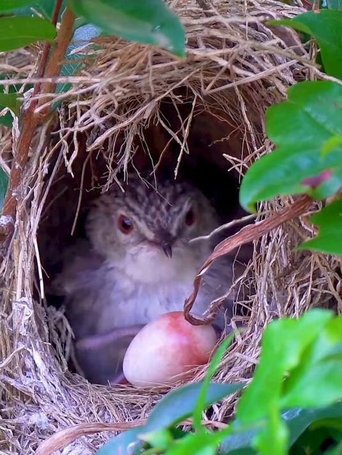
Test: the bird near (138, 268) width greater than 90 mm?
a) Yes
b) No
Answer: b) No
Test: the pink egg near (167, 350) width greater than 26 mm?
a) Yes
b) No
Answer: b) No
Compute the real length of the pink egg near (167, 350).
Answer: 18 mm.
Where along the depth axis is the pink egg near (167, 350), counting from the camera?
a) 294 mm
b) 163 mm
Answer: b) 163 mm
